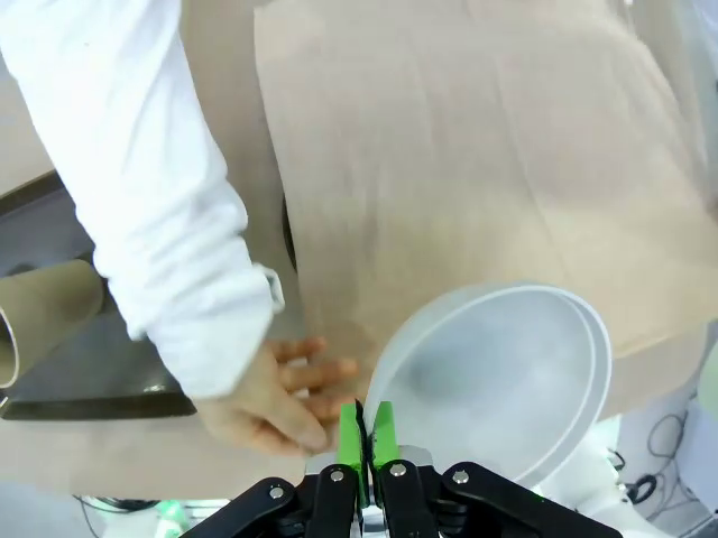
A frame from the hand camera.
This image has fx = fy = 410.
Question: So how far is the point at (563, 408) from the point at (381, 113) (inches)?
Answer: ~11.1 inches

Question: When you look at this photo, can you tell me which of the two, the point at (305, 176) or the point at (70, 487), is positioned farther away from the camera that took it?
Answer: the point at (70, 487)

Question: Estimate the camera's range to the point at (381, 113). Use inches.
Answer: ~13.5 inches

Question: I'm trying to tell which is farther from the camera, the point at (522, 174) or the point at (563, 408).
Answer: the point at (522, 174)

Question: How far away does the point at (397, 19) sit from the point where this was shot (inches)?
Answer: ~12.9 inches

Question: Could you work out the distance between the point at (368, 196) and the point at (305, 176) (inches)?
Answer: ~2.3 inches

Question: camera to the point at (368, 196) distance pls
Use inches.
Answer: ~14.1 inches

